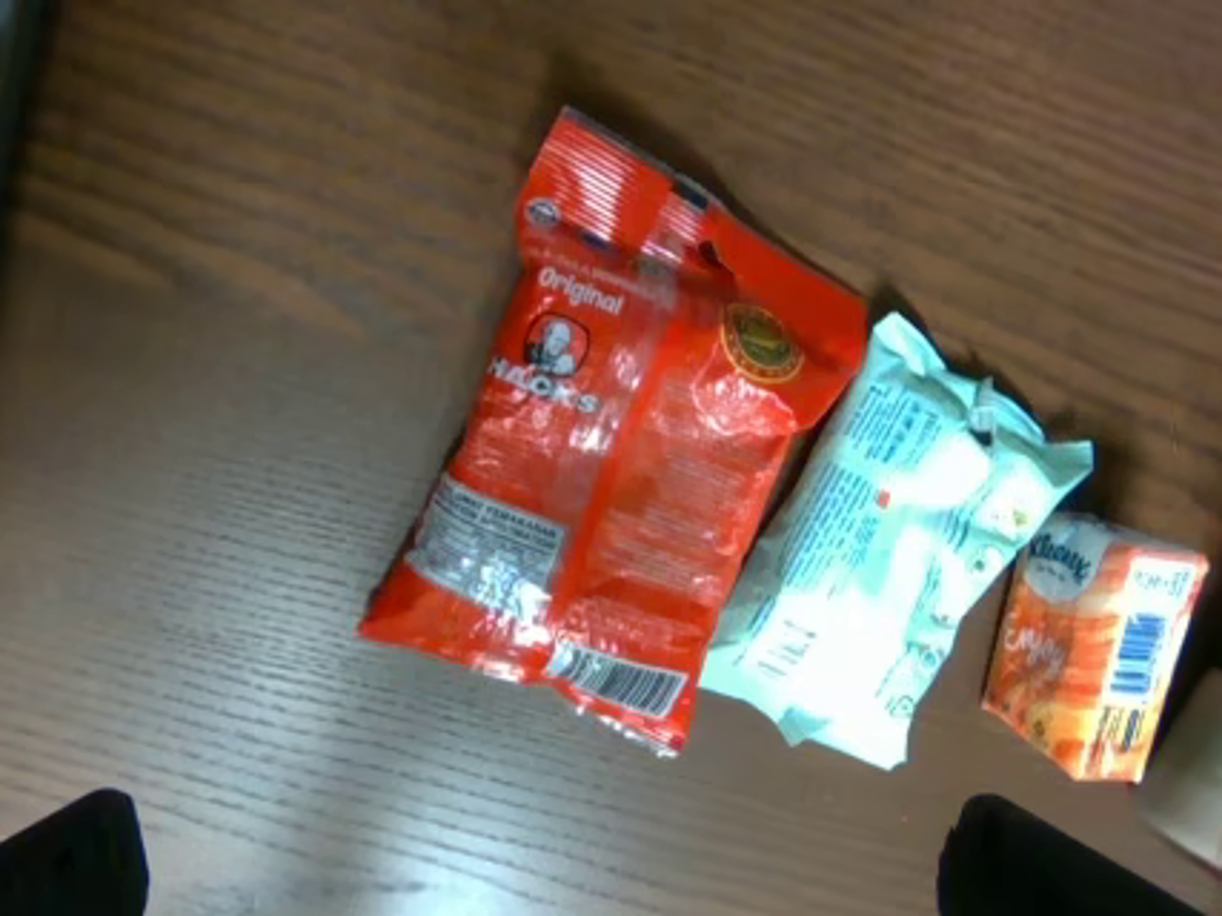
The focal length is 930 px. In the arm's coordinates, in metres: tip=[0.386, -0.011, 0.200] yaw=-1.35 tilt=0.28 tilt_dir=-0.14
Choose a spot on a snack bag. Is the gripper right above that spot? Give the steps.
Snack bag: pixel (679, 342)
Spot straight below the gripper: (468, 516)
Error right in the image ~ 0.058 m
Error up in the image ~ 0.049 m
Image right, in the arm's axes = (cos(yaw), sin(yaw)) = (cos(-1.35), sin(-1.35)) = (0.219, -0.976)
Image up, in the arm's axes = (-sin(yaw), cos(yaw)) = (0.976, 0.219)
Move = error right * image right + error up * image up = 0.058 * (0.219, -0.976) + 0.049 * (0.976, 0.219) = (0.061, -0.046) m
Target = tip + move = (0.386, -0.011) + (0.061, -0.046) = (0.447, -0.057) m
Distance to move = sqrt(0.061**2 + (-0.046)**2) = 0.076 m
Lined up (within 0.02 m)? 0.076 >= 0.02, so no
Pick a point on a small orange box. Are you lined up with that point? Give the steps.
Small orange box: pixel (1106, 585)
Spot straight below the gripper: (468, 516)
Error right in the image ~ 0.186 m
Error up in the image ~ -0.019 m
Image right, in the arm's axes = (cos(yaw), sin(yaw)) = (cos(-1.35), sin(-1.35)) = (0.219, -0.976)
Image up, in the arm's axes = (-sin(yaw), cos(yaw)) = (0.976, 0.219)
Move = error right * image right + error up * image up = 0.186 * (0.219, -0.976) + (-0.019) * (0.976, 0.219) = (0.022, -0.186) m
Target = tip + move = (0.386, -0.011) + (0.022, -0.186) = (0.408, -0.197) m
Distance to move = sqrt(0.022**2 + (-0.186)**2) = 0.187 m
Lined up (within 0.02 m)? 0.187 >= 0.02, so no
